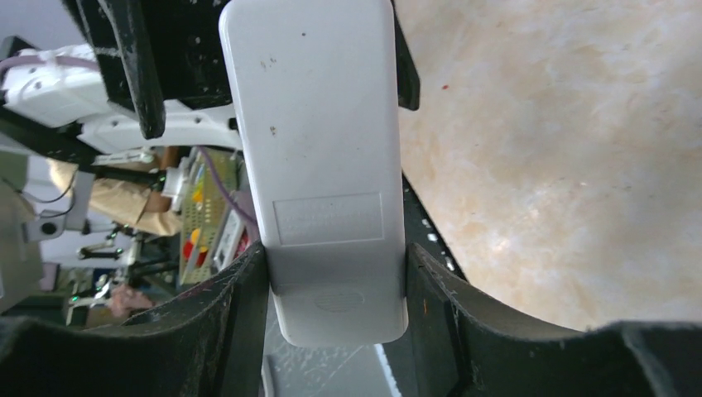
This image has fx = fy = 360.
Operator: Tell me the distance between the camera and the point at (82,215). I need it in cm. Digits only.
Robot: 65.4
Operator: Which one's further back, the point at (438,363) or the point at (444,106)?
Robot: point at (444,106)
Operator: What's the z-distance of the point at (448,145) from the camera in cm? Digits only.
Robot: 34.3
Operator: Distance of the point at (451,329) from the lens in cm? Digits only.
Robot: 8.2
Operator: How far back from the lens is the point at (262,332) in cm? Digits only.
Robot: 11.9
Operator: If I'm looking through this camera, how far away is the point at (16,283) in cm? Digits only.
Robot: 50.1
